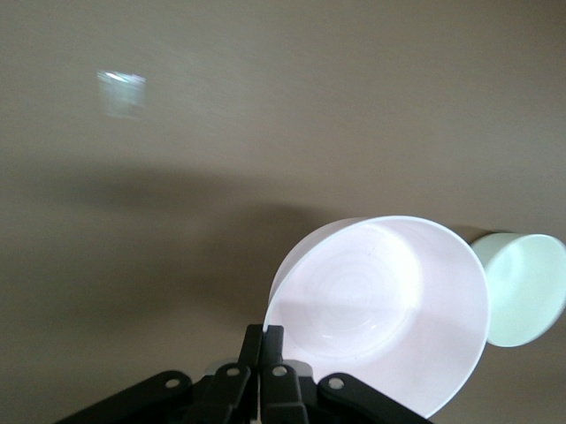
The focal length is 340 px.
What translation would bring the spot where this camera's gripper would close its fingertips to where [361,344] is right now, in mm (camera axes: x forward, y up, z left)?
(43, -16, -56)

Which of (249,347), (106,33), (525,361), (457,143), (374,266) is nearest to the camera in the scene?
(249,347)

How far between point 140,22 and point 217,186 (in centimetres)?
12.6

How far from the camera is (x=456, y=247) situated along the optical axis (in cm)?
16.9

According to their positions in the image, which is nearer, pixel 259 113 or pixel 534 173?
pixel 259 113

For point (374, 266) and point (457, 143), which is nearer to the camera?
point (374, 266)

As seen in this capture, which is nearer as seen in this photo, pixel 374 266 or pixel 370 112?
pixel 374 266

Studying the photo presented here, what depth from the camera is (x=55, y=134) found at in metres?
0.24

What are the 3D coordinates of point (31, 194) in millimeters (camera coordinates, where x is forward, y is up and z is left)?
(241, 15, 180)

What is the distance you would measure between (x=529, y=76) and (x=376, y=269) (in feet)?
0.92

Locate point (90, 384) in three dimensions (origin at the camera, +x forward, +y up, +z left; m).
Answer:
(0.285, -0.142, 0.164)

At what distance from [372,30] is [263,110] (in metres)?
0.11

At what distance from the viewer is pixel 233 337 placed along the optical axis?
31.1cm

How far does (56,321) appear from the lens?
265 millimetres

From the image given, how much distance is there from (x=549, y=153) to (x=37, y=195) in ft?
1.56

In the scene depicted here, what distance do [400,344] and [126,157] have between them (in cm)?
22.7

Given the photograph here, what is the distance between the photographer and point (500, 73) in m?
0.32

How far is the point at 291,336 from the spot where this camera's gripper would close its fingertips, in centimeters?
3.6

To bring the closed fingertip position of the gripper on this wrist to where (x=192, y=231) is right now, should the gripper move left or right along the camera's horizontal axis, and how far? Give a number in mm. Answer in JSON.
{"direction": "left", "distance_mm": 65}

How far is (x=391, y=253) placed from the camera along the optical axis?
0.652 ft

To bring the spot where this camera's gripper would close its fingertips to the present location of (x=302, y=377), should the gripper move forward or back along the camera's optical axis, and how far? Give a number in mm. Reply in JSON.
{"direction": "back", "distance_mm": 41}

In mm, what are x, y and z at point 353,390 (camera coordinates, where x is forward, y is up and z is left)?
(106, -54, -21)

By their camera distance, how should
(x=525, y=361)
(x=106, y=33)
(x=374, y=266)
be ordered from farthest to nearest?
(x=525, y=361) > (x=106, y=33) > (x=374, y=266)

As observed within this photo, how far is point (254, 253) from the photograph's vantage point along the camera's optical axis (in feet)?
0.97

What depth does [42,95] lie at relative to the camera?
229 millimetres

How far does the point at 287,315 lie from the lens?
196 millimetres

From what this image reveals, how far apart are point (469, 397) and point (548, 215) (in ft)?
0.78
